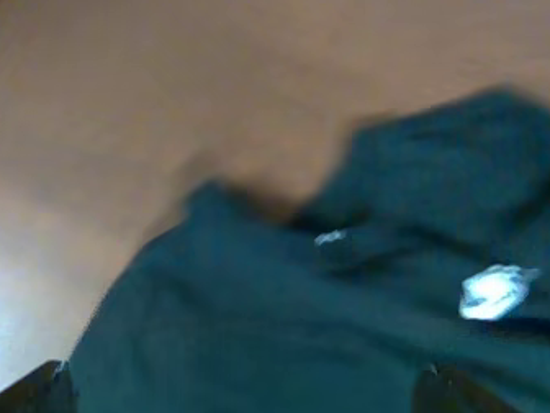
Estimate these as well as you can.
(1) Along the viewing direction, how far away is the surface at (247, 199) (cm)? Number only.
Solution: 38.0
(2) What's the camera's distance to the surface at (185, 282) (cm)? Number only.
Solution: 37.8
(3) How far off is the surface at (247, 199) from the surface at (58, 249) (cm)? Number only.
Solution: 15.0
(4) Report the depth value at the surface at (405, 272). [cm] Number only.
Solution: 36.1
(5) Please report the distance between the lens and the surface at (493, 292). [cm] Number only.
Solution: 35.3
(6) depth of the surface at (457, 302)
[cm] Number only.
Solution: 35.5
